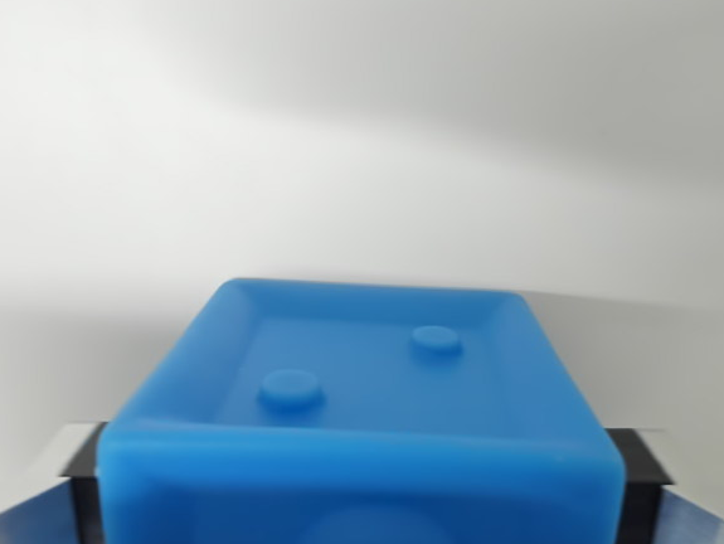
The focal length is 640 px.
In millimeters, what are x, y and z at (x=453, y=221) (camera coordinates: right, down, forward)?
(16, -9, 109)

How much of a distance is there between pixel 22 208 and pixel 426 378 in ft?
0.24

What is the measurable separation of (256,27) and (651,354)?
0.09 meters

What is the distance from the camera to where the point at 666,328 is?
113mm

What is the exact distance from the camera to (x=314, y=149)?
0.11 metres

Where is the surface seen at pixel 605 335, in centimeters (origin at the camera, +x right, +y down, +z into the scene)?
(4.4, 1.1, 11.4)

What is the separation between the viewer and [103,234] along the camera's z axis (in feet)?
0.37

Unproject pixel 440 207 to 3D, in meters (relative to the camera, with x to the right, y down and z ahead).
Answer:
(0.013, -0.011, 0.108)

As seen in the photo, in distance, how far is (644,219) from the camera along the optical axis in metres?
0.11

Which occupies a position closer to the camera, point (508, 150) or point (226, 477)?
point (226, 477)

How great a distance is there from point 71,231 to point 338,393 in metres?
0.06

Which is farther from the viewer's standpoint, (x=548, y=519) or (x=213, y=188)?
(x=213, y=188)

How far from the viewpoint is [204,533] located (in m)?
0.07

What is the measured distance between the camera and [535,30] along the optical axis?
10.0 centimetres

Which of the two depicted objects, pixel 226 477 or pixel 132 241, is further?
pixel 132 241

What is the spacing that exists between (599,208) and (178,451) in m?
0.08

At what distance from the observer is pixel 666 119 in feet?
0.34

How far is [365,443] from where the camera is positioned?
0.237 ft

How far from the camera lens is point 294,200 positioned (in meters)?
0.11

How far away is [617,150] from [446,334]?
4.2 centimetres

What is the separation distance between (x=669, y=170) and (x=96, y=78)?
95 mm
